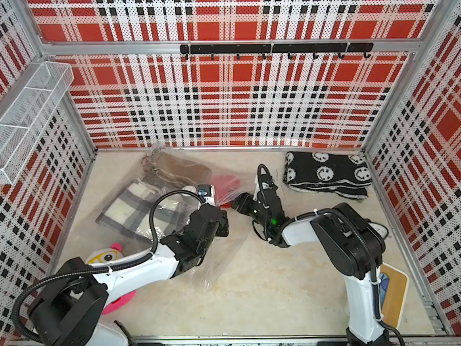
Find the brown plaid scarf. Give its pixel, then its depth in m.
(159, 166), 1.098 m
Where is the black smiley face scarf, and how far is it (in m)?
(349, 174), 1.077 m
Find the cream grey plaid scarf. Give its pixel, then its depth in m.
(131, 210), 0.969 m
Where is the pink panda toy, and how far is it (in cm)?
(115, 250), 88.5 cm
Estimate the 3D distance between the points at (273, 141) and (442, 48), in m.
0.632
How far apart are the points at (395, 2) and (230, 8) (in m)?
0.474
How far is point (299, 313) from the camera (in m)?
0.827
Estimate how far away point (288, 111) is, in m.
1.162
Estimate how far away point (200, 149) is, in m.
1.311
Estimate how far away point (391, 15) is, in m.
0.859
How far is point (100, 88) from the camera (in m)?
1.050
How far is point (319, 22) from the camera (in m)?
0.872
